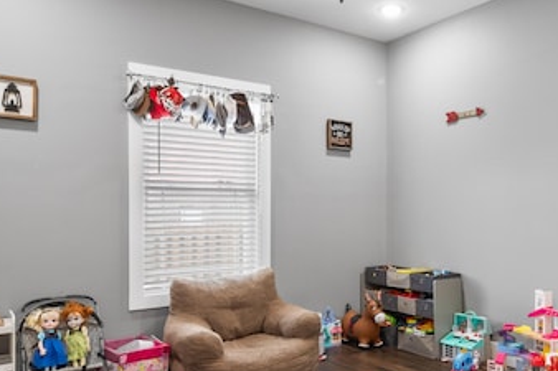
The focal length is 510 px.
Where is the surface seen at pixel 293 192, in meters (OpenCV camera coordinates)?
(0.14, 0.07, 4.69)

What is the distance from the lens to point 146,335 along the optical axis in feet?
12.9

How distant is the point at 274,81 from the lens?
4.66m

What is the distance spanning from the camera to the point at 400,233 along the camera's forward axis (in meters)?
5.10

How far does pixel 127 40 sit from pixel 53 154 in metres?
1.00

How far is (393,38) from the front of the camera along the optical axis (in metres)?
5.24

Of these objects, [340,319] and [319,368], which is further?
[340,319]

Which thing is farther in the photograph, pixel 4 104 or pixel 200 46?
pixel 200 46

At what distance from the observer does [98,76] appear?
3926 millimetres

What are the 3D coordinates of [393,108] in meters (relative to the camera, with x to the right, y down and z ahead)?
(1.20, -0.79, 5.24)

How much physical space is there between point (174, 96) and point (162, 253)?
1.20 m

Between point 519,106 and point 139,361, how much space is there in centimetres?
340

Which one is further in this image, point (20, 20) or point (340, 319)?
point (340, 319)

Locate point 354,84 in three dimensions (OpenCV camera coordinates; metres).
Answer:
(0.76, -0.99, 5.12)

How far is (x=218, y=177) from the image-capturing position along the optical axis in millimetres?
4362

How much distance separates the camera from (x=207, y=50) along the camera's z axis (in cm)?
435

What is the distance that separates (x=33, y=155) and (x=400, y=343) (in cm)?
324

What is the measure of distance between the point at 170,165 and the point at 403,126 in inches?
92.1

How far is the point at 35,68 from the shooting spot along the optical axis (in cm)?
372

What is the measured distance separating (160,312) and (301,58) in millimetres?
2535

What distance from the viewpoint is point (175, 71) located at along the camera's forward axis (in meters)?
4.19
